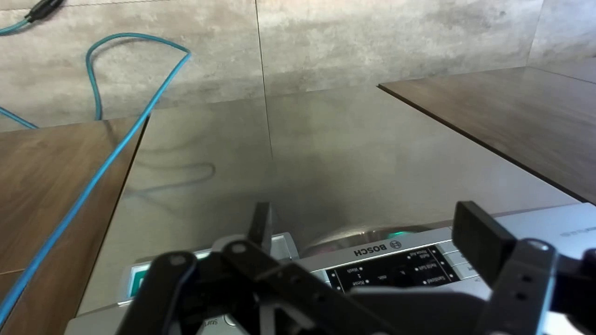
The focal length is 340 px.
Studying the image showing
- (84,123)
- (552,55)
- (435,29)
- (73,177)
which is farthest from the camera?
(552,55)

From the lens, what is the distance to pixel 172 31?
848 mm

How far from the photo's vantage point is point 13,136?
2.482ft

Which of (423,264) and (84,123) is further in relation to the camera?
(84,123)

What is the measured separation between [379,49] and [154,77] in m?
0.64

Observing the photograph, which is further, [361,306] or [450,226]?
[450,226]

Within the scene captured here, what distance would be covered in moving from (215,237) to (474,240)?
0.32 m

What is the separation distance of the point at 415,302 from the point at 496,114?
0.75 meters

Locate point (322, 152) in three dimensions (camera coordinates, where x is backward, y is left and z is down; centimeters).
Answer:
(-59.3, -3.8, -3.0)

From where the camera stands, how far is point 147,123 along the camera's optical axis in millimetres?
773

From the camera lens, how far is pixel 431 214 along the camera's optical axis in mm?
424

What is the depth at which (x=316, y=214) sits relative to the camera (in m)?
0.43

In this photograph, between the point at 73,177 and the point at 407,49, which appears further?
the point at 407,49

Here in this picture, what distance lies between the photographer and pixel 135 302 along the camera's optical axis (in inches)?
3.52

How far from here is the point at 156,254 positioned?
1.255 ft

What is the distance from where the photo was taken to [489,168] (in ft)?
1.70

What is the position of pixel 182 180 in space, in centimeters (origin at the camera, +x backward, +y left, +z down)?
(-52.9, 18.3, 1.7)

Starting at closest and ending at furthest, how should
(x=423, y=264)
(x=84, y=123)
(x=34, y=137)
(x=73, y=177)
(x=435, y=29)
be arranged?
1. (x=423, y=264)
2. (x=73, y=177)
3. (x=34, y=137)
4. (x=84, y=123)
5. (x=435, y=29)

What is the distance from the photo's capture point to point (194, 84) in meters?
0.92

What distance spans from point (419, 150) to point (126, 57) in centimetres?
73.2

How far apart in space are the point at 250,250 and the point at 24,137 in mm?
868

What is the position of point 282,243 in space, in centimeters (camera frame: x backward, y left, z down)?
(-38.1, 2.0, 8.2)

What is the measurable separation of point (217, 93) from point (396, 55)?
0.54 meters
